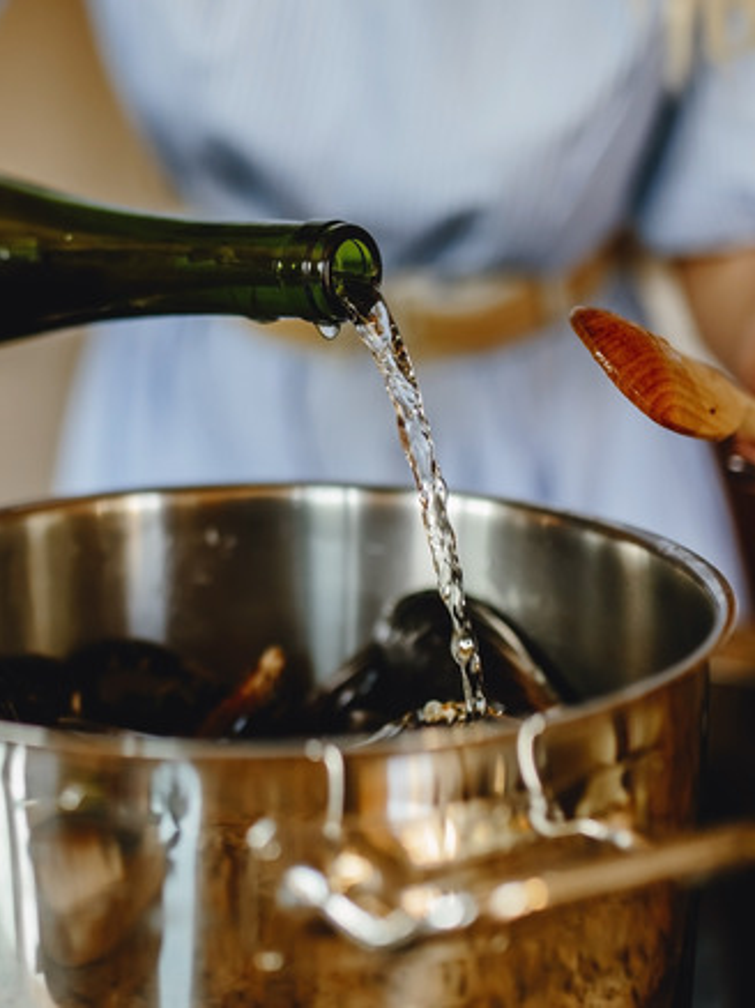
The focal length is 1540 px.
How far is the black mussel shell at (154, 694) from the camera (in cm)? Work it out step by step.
Edge pixels: (65, 669), (224, 693)
Actual size ~ 5.9 cm
Size in pixels = sqrt((224 - 65)**2 + (693 - 669)**2) = 161 px
Distance = focal length * actual size / size in pixels = 1540 * 5.9 / 161 = 56.4 cm
